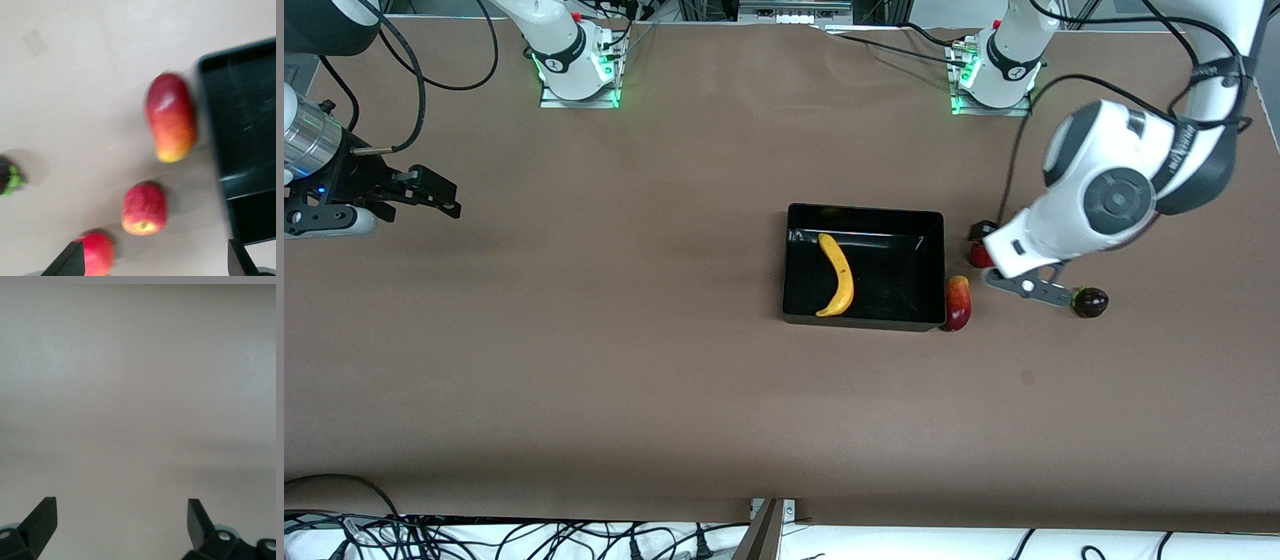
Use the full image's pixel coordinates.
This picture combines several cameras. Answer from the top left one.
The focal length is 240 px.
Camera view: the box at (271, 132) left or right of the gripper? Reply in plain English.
Right, no doubt.

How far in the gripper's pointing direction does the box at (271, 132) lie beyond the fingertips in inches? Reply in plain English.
Around 8.2 inches to go.

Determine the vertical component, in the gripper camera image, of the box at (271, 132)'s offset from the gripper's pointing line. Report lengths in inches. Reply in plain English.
Approximately 3.0 inches up.

